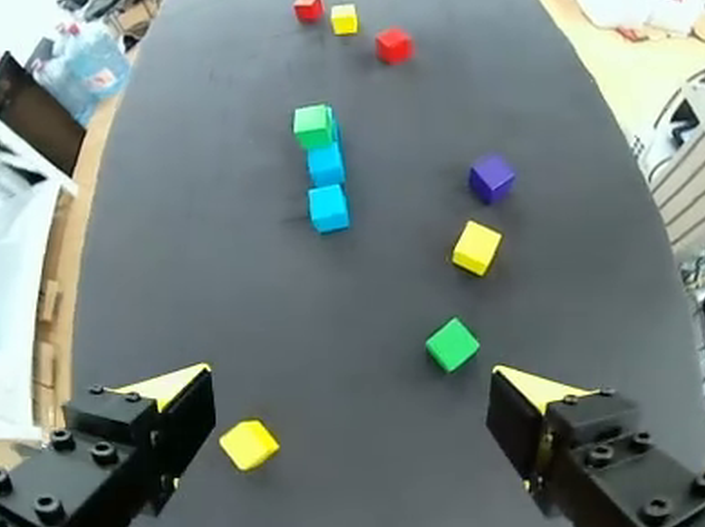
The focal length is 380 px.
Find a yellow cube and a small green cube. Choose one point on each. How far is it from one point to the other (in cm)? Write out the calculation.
Yellow cube: pixel (249, 442), depth ≈ 27.1 cm
Small green cube: pixel (450, 346), depth ≈ 27.7 cm
Difference in the image plane ≈ 18.0 cm
Depth difference = 27.7 - 27.1 = 0.6 cm
Distance = √(difference in the image plane² + depth difference²) = √(18.0² + 0.6²) = 18.0 cm
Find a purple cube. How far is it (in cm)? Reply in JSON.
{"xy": [490, 178], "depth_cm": 32.4}
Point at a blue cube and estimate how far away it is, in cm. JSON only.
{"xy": [325, 201], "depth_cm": 34.4}
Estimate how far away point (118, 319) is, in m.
0.369
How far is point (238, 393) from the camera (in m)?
0.318
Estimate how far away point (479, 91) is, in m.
0.402
